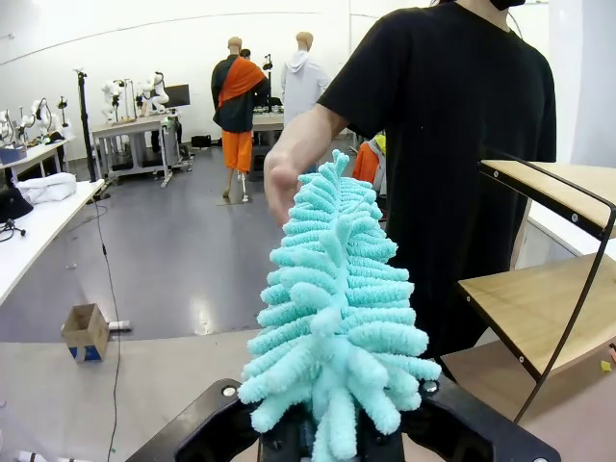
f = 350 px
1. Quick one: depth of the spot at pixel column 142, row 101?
373 cm
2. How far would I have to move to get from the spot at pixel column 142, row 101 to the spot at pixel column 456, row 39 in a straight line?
415 cm
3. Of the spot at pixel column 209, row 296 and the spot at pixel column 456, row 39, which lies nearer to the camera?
The spot at pixel column 456, row 39
